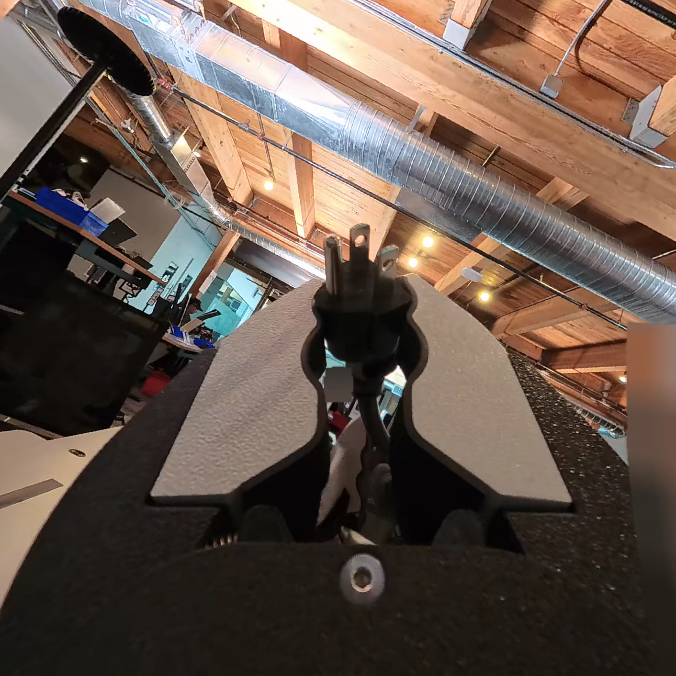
The distance from the camera to the black plug at x=363, y=322 comes out to 0.11 metres.
The distance between the lens and pixel x=438, y=329 is 0.10 metres.
The picture puts pixel x=382, y=127 at a depth of 2.48 metres.
The camera is separated from pixel x=452, y=473 by 0.07 metres.
